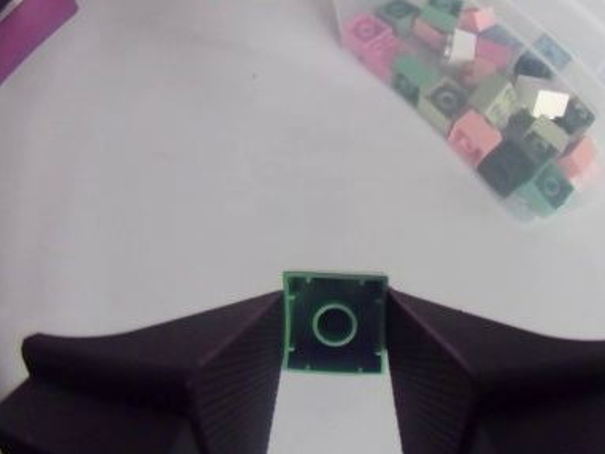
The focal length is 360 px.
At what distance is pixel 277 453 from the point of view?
0.213 m

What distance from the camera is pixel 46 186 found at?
0.967 feet

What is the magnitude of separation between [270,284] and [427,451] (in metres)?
0.189

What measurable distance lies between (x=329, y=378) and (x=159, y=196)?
0.187 m

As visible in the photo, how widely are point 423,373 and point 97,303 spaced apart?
270 mm

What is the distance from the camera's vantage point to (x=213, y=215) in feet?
0.868

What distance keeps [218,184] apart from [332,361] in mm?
194

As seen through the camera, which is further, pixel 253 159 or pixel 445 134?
pixel 253 159

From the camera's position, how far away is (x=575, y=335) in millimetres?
207

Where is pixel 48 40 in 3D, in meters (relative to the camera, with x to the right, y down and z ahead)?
(-0.375, -0.254, 0.371)

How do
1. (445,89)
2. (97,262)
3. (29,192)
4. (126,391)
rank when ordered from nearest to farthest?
1. (126,391)
2. (445,89)
3. (97,262)
4. (29,192)

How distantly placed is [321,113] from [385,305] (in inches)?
8.23

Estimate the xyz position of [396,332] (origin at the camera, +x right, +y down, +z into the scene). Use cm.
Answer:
(2.5, 2.9, 9.2)

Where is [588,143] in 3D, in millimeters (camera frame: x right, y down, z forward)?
(129, -36, 124)

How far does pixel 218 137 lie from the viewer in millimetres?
283

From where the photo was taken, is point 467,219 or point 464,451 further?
point 467,219

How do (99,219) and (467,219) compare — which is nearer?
(467,219)

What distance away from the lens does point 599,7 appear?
0.299m

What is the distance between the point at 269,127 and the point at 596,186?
0.233m

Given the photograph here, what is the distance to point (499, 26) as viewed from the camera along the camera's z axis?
122 millimetres

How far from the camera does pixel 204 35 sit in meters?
0.321

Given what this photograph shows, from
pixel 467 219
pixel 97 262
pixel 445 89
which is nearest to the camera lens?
pixel 445 89

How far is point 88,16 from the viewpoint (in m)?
0.369
